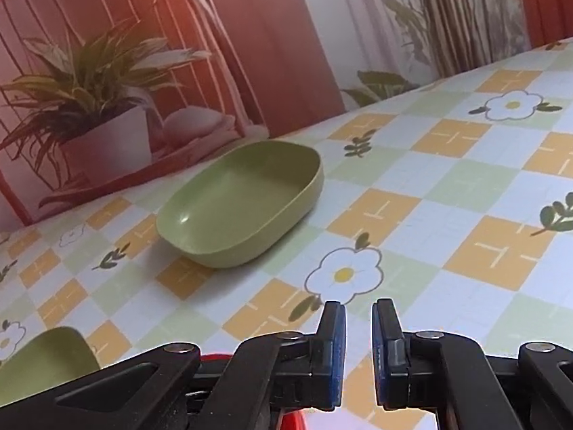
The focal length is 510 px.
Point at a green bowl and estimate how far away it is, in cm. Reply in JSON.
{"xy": [252, 194], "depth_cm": 46.9}
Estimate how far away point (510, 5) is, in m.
0.64
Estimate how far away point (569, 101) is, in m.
0.43
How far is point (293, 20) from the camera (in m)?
0.62
